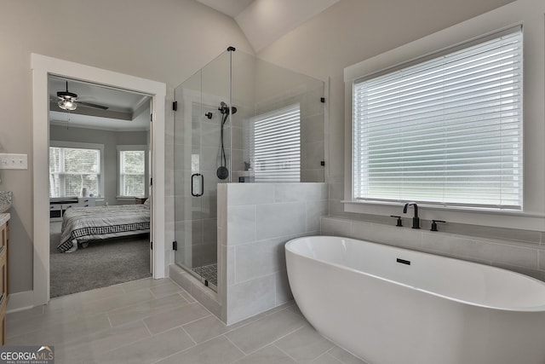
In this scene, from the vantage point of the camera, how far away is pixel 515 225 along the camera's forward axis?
1.71 meters

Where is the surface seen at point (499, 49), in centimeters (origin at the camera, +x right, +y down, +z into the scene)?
(147, -86, 176)

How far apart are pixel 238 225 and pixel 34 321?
1725mm

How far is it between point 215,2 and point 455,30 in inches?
105

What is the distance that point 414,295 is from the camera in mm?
1299

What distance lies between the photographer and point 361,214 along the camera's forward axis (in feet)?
8.40

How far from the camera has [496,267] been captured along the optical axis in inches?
65.5

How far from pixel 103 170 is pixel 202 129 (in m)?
6.43

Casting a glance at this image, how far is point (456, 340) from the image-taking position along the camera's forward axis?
1178mm

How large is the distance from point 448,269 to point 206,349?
1.66 meters

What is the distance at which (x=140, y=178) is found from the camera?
7777 mm

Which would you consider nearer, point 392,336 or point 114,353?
point 392,336

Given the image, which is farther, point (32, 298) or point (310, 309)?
point (32, 298)

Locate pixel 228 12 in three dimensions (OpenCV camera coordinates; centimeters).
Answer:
(-56, -218, 350)

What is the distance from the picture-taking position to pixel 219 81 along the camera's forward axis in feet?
8.25

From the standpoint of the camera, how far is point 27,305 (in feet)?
7.57

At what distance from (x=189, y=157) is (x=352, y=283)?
6.89 ft

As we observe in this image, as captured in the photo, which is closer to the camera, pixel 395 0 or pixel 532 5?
pixel 532 5

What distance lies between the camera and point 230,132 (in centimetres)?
248

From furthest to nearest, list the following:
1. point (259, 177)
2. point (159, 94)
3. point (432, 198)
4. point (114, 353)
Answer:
point (159, 94) > point (259, 177) > point (432, 198) > point (114, 353)

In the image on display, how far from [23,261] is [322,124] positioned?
9.86ft

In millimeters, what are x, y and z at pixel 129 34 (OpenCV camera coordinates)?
(-1478, -1527, 2818)

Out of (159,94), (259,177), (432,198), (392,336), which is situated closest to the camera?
(392,336)
